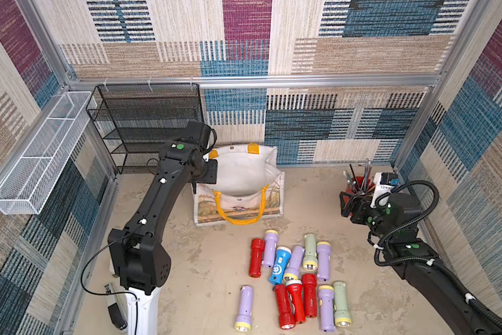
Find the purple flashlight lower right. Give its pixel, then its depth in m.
(327, 297), 0.862 m
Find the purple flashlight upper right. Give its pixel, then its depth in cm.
(324, 248), 95.3 cm
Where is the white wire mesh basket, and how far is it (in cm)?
(61, 129), 87.0 cm
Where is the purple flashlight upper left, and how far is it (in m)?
(271, 236), 0.989 m
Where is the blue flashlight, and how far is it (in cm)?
(282, 260), 92.6 cm
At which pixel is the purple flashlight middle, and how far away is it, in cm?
(292, 272), 90.2 cm
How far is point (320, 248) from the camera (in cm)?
96.1
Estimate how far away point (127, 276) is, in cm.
57.3
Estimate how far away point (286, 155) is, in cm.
124.2
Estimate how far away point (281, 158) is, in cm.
124.9
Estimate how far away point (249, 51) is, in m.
0.899
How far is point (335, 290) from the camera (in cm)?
87.0
